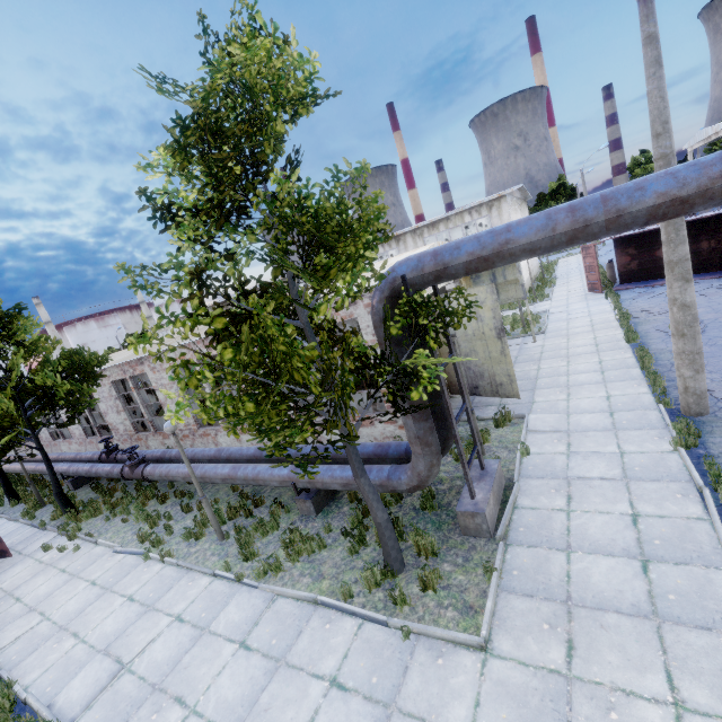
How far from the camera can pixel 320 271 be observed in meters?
5.53

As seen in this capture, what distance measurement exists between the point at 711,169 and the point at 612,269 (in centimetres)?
2345

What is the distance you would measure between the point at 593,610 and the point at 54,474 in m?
17.5

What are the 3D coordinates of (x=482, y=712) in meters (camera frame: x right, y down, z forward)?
(1.46, 4.22, 4.33)

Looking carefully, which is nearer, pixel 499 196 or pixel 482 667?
pixel 482 667

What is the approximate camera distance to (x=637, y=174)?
212ft

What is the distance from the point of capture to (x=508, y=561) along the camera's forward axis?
6211mm

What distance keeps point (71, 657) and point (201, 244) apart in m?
8.55

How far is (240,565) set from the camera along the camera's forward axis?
8273 millimetres

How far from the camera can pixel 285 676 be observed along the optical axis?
5.48 metres

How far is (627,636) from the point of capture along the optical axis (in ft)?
15.1

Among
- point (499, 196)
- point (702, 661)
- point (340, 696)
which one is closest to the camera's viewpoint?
point (702, 661)

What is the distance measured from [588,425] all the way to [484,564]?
17.5 feet

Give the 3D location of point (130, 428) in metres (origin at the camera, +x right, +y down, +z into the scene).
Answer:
(-12.57, 3.66, 19.67)

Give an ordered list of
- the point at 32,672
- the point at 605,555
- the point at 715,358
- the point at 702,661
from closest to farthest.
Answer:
the point at 702,661, the point at 605,555, the point at 32,672, the point at 715,358

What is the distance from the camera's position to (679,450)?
7.28m

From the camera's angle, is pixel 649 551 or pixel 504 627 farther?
pixel 649 551

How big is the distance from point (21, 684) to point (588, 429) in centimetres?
1327

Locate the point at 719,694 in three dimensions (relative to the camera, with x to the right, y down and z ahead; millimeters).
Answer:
(3823, 3558, 3854)

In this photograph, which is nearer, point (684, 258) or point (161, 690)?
point (161, 690)

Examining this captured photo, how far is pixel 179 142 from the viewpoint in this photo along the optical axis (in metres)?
4.06

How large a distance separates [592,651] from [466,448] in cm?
536

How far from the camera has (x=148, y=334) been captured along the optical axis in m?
3.84
